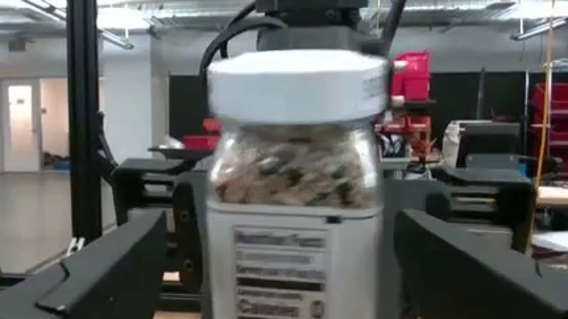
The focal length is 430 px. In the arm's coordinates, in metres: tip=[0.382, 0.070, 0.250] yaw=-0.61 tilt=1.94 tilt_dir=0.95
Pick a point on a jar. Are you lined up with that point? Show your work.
Jar: at (297, 223)
Spot straight below the gripper: (280, 304)
Error right in the picture ~ 0.003 m
Error up in the picture ~ -0.010 m, after correcting for the viewing angle (in raw pixels, the point is above the landing spot)
Picture right, in the arm's axes = (cos(yaw), sin(yaw)) = (cos(-0.61), sin(-0.61)) = (0.820, -0.573)
Picture up, in the arm's axes = (-sin(yaw), cos(yaw)) = (0.573, 0.820)
Move = error right * picture right + error up * picture up = 0.003 * (0.820, -0.573) + (-0.010) * (0.573, 0.820) = (-0.003, -0.010) m
Target = tip + move = (0.382, 0.070) + (-0.003, -0.010) = (0.379, 0.060) m
Distance to move = sqrt((-0.003)**2 + (-0.010)**2) = 0.010 m
Lined up (within 0.02 m)? 0.010 < 0.02, so yes
